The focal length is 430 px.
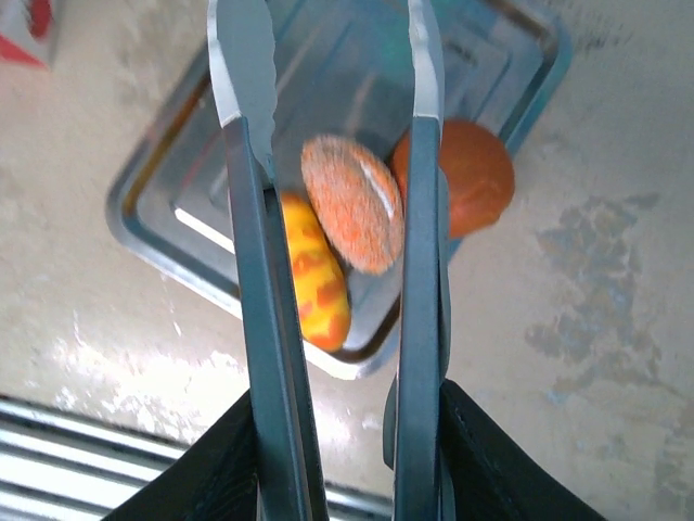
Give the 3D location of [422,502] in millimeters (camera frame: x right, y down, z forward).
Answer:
(13, 41, 72)

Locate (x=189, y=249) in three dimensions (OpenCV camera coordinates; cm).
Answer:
(-12.8, -0.7, 34.5)

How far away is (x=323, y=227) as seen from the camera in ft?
1.022

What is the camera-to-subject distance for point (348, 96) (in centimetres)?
35.2

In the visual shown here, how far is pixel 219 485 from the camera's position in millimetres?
61

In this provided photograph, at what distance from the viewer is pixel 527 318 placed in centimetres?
36.6

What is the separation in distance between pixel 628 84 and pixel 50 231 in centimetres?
50.4

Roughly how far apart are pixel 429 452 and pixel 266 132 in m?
0.082

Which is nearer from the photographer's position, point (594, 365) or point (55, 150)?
point (55, 150)

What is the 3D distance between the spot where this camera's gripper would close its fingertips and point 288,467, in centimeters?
2.5

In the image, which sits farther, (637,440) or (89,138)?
(637,440)

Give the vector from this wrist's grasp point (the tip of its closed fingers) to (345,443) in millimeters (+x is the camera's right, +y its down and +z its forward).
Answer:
(-3, 123, 262)

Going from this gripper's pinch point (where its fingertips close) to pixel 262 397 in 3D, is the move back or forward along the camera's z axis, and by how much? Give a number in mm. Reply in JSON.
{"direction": "back", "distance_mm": 17}

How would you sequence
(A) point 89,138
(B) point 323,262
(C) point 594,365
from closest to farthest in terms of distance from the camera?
(B) point 323,262, (A) point 89,138, (C) point 594,365

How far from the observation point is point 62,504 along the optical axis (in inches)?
13.49

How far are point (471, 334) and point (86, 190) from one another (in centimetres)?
33.9

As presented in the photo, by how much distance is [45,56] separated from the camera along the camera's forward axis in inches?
12.92

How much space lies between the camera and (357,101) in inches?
13.88

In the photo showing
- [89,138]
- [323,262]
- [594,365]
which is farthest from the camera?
[594,365]

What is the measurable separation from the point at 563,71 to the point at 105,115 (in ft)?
1.250

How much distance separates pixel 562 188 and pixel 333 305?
0.735 ft

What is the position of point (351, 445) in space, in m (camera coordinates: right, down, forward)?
(0.004, 0.158, 0.358)

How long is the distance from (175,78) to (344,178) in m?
0.168

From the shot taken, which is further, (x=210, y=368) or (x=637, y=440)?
(x=637, y=440)

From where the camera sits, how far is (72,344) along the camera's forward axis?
1.119 feet

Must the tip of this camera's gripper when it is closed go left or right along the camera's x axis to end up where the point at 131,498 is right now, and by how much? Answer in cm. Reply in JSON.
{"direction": "left", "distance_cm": 2.9}

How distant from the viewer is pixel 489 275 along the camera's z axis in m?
0.363
